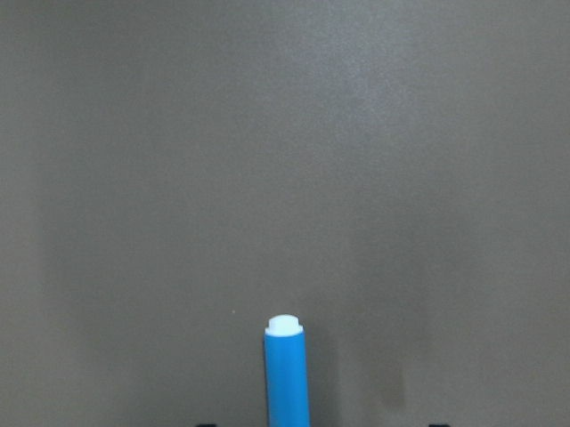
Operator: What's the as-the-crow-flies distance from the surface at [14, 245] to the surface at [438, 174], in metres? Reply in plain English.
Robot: Going straight from the surface at [14, 245] to the surface at [438, 174] covers 0.189 meters.
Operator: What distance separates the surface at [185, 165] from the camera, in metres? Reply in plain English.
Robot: The surface at [185, 165] has a depth from the camera of 0.182 meters.
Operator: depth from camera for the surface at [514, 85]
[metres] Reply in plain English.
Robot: From the viewpoint of this photo, the surface at [514, 85] is 0.182 meters away.
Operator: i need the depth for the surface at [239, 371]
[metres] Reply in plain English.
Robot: The camera is separated from the surface at [239, 371] by 0.173 meters.
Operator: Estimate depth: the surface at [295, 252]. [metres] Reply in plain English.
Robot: The surface at [295, 252] appears at a camera distance of 0.177 meters.
